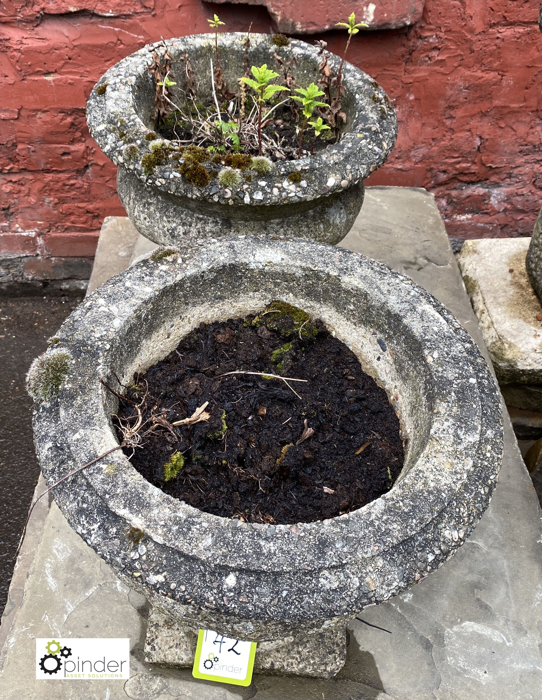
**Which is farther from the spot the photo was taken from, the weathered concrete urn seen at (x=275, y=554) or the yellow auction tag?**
For the weathered concrete urn seen at (x=275, y=554) versus the yellow auction tag, the deeper object is the yellow auction tag.

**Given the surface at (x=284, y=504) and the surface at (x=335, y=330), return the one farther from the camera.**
In terms of distance to the camera, between the surface at (x=284, y=504) and the surface at (x=335, y=330) the larger belongs to the surface at (x=335, y=330).

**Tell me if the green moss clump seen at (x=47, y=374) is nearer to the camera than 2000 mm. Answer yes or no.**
Yes

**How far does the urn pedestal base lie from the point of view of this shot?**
In this image, the depth of the urn pedestal base is roughly 904 mm.

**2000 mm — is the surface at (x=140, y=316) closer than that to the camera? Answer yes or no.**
Yes

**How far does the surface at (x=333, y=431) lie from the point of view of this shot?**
The range from the camera to the surface at (x=333, y=431) is 903 mm.

